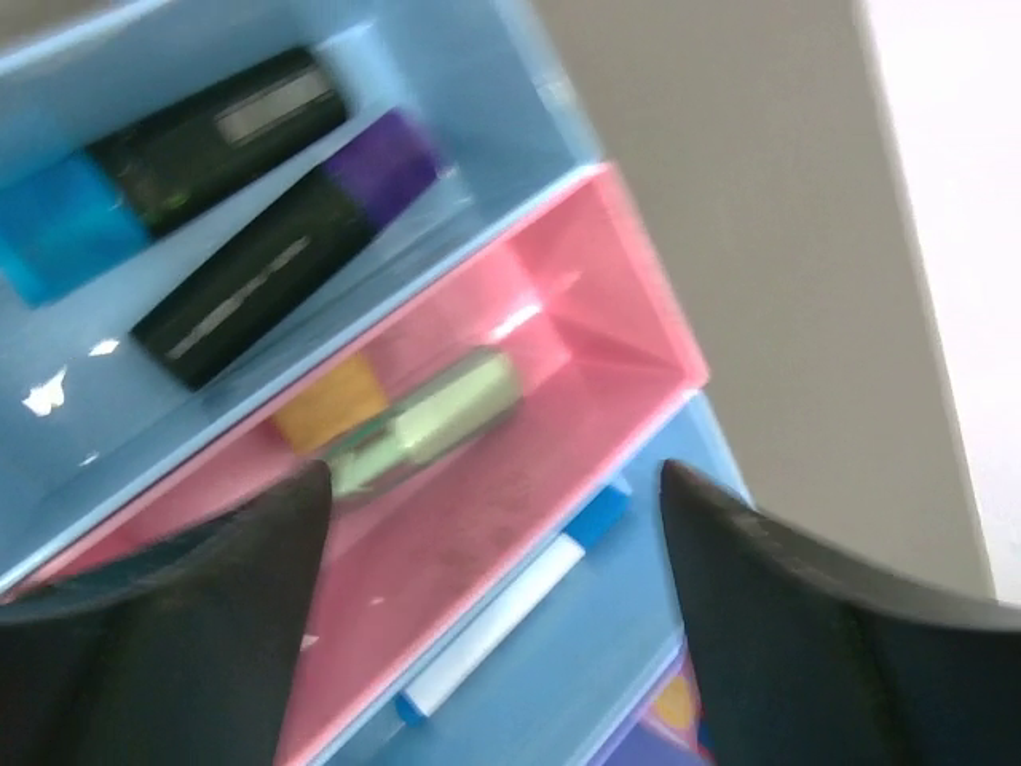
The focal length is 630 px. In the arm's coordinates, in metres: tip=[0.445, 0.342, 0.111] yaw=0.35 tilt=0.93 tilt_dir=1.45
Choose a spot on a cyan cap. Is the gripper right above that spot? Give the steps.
Cyan cap: pixel (69, 227)
Spot straight below the gripper: (384, 434)
Error right in the picture ≈ -0.085 m
Error up in the picture ≈ 0.059 m
Picture right, in the arm's axes = (cos(yaw), sin(yaw)) = (cos(0.35), sin(0.35)) = (0.939, 0.343)
Picture up, in the arm's axes = (-sin(yaw), cos(yaw)) = (-0.343, 0.939)
Move = error right × picture right + error up × picture up = -0.085 × (0.939, 0.343) + 0.059 × (-0.343, 0.939) = (-0.100, 0.026) m
New position = tip + move = (0.445, 0.342) + (-0.100, 0.026) = (0.345, 0.368) m
Length of the move = √((-0.100)² + 0.026²) = 0.103 m
Lined up (within 0.02 m)? 0.103 ≥ 0.02, so no
